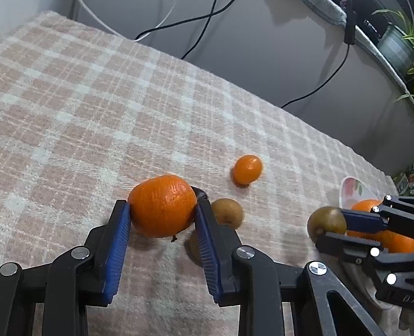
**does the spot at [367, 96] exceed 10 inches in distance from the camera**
Yes

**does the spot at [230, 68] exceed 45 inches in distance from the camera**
No

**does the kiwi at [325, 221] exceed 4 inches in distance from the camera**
Yes

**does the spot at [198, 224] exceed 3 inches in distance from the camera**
Yes

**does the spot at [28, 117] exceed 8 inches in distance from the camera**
No

